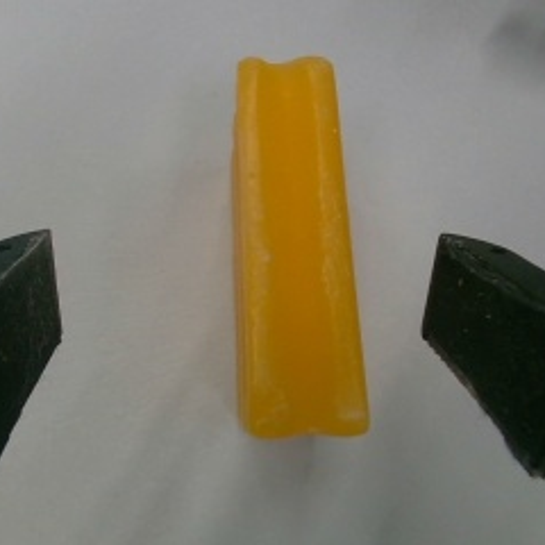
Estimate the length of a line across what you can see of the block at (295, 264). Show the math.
Physical size: about 10.6 cm
Edges: (285, 62), (305, 434)
Size in the image = sqrt((305 - 285)^2 + (434 - 62)^2) = 373 px
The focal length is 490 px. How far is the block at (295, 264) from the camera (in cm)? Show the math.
Depth = focal length * physical size / size in the image = 490 * 10.6 / 373 = 13.9 cm
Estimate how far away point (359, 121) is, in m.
0.215
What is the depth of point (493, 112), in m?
0.217
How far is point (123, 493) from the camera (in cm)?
17.8
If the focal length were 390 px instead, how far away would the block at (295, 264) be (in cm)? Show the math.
Depth = focal length * physical size / size in the image = 390 * 10.6 / 373 = 11.1 cm
